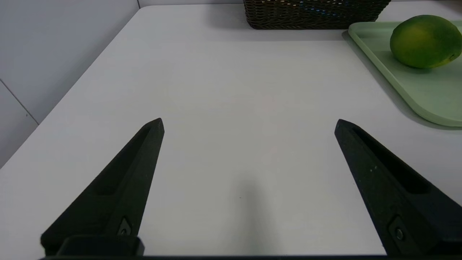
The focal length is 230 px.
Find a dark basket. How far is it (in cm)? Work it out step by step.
Location: (314, 14)
Edges: (245, 14), (379, 14)
Size in the image = 379 - 245 = 134 px
Physical size ≈ 23.9 cm
Depth = focal length * physical size / size in the image = 230 * 23.9 / 134 = 41.0 cm
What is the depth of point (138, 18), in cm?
50.2
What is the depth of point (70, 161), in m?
0.227
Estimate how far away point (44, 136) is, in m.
0.252
